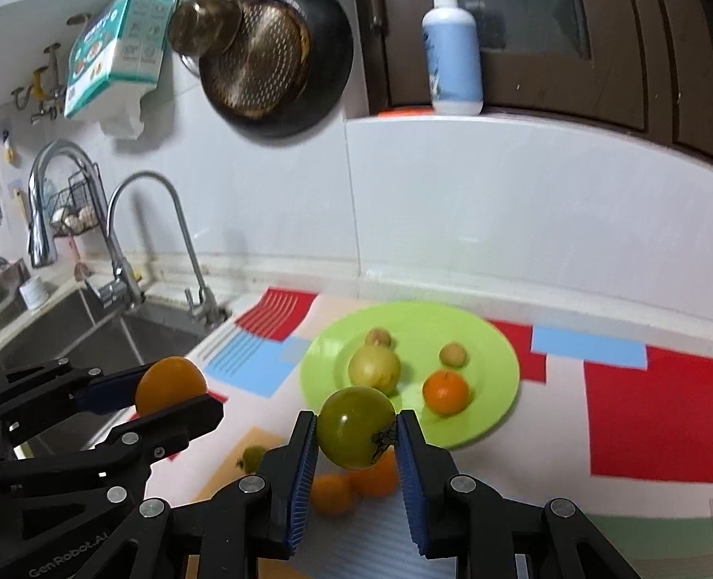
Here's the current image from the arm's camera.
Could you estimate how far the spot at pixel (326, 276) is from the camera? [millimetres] 475mm
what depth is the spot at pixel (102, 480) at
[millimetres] 73mm
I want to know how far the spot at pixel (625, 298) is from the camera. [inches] 12.5in
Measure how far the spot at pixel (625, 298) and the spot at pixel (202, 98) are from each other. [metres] 0.641m
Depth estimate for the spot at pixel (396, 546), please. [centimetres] 18.3cm
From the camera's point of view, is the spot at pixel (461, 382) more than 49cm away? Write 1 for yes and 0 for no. 0
